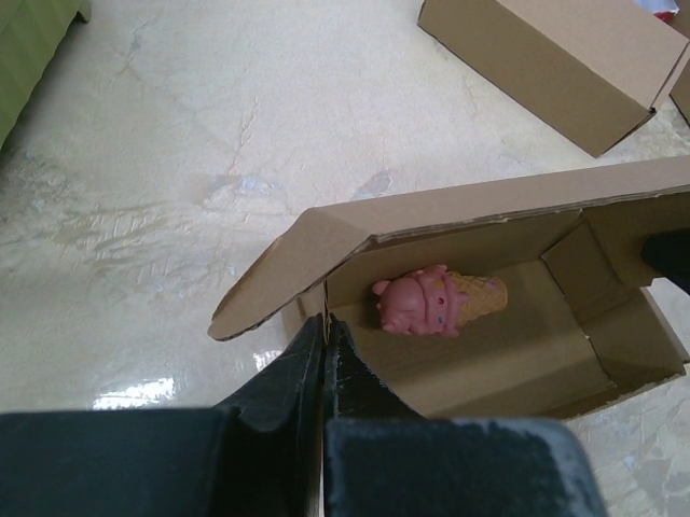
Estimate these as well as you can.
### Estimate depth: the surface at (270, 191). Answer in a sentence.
Seen from the camera, the surface at (270, 191) lies at a depth of 10.3in.

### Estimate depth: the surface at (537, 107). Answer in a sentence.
Seen from the camera, the surface at (537, 107) lies at a depth of 12.6in.

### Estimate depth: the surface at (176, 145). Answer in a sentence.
Seen from the camera, the surface at (176, 145) lies at a depth of 10.2in.

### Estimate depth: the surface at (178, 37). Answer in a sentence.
Seen from the camera, the surface at (178, 37) lies at a depth of 11.4in.

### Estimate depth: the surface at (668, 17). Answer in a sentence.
Seen from the camera, the surface at (668, 17) lies at a depth of 13.6in.

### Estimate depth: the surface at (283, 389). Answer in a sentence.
Seen from the camera, the surface at (283, 389) lies at a depth of 3.4in.

